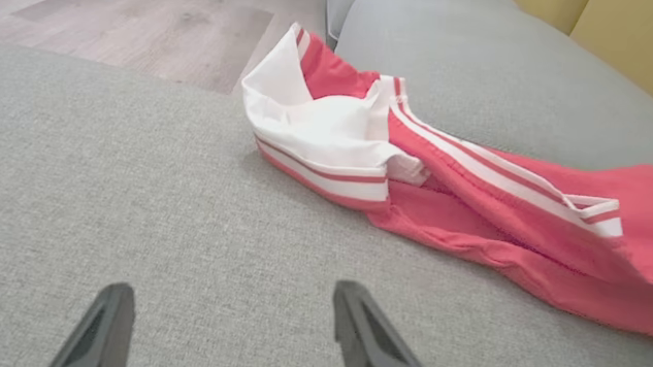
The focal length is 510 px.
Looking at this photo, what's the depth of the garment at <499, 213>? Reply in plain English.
Roughly 27.0 cm.
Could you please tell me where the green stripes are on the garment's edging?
The stripes are red and white, not green.
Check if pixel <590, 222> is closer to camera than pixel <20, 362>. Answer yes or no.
No.
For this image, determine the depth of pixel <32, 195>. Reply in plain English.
Close to 22.8 cm.
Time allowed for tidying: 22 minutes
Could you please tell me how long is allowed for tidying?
The time allowed for tidying is 22 minutes.
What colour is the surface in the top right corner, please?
Yellow
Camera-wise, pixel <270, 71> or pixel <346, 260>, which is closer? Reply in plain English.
The nearer one is pixel <346, 260>.
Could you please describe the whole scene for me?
A crumpled garment with striped edging lies across a soft, fabric-covered surface that looks like a sofa. Part of a wood-look floor is visible in the upper left, and two dark gripper fingers reach in from the bottom edge.
